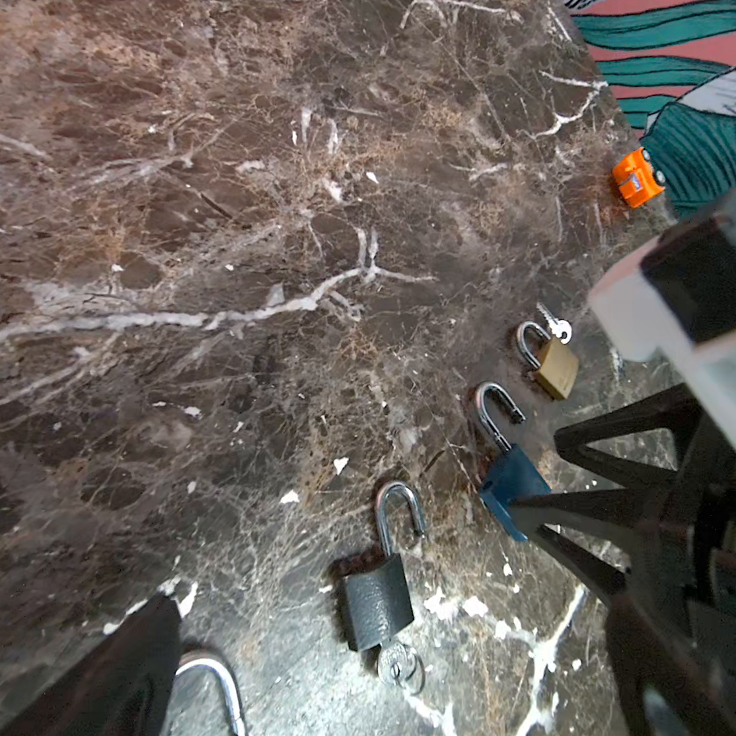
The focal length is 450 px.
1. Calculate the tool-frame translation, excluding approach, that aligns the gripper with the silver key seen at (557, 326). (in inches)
4.9 in right / 1.3 in down
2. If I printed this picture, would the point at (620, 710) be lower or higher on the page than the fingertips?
Lower
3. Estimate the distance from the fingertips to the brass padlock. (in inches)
About 9.3 in
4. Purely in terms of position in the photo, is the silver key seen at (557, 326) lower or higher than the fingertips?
Higher
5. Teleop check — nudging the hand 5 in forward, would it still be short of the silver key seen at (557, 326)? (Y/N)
Y
